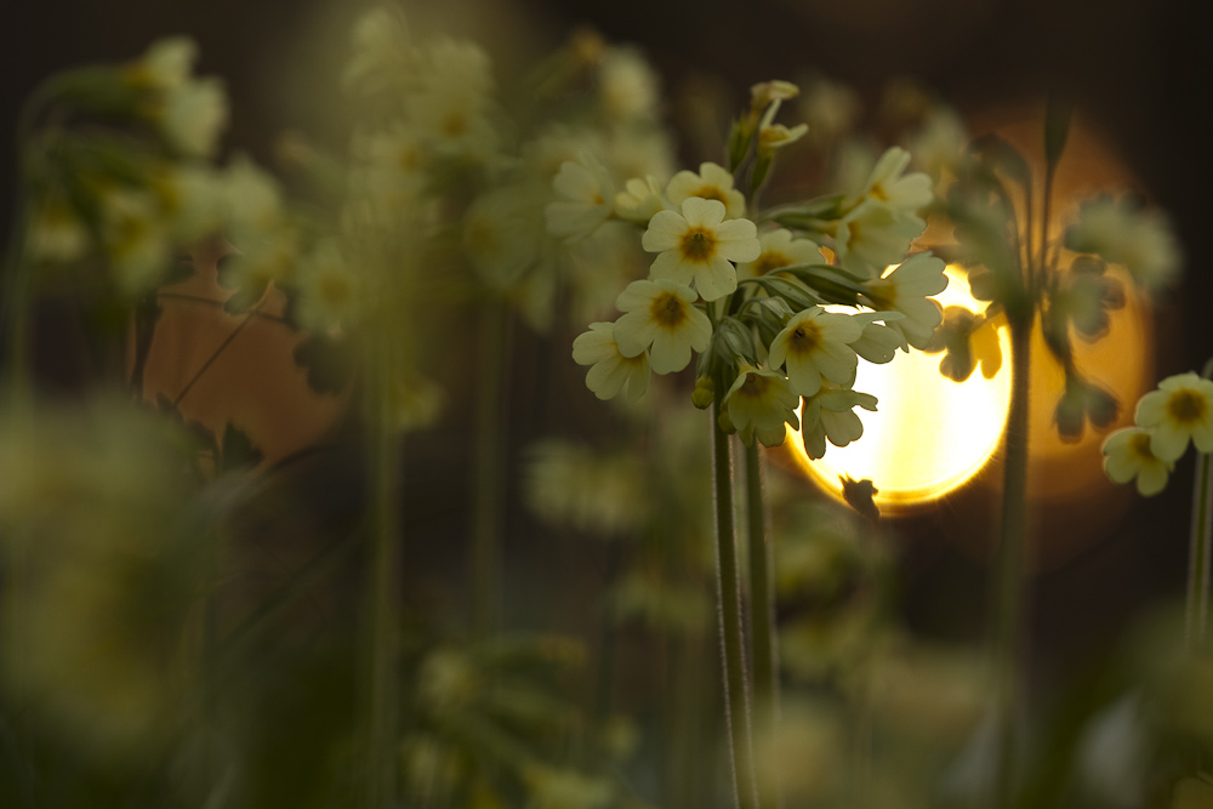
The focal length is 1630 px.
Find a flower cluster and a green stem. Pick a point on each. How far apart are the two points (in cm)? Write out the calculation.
Flower cluster: pixel (758, 285), depth ≈ 29.2 cm
Green stem: pixel (490, 472), depth ≈ 37.8 cm
Gap across the image ≈ 6.6 cm
Depth gap = 37.8 − 29.2 = 8.6 cm
Straight-line distance = √(gap across the image² + depth gap²) = √(6.6² + 8.6²) = 10.8 cm
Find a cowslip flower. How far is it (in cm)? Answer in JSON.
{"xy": [700, 246], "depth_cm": 27.6}
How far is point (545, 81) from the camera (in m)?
0.406
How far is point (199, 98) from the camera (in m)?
0.473
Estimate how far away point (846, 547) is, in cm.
41.7
